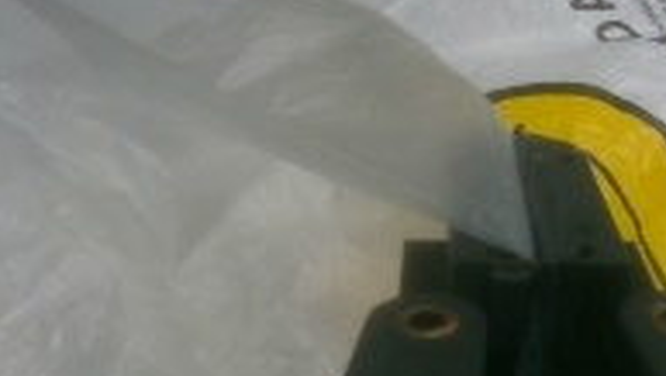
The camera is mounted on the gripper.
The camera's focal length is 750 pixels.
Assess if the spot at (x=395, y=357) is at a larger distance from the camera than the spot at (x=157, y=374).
no
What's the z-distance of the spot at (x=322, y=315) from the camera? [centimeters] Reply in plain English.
22.9 cm.
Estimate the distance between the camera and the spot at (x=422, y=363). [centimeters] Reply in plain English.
It's 6.5 cm away.
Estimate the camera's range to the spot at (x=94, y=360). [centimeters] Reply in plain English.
Close to 20.9 cm.
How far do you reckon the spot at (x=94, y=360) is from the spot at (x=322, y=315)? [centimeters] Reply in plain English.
approx 6.2 cm
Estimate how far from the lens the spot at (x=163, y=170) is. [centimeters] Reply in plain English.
Approximately 24.5 cm.
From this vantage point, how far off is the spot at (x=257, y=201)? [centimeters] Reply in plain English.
It's about 24.6 cm away.
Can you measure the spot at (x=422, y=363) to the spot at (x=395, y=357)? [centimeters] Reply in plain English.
Somewhere around 0.3 cm.
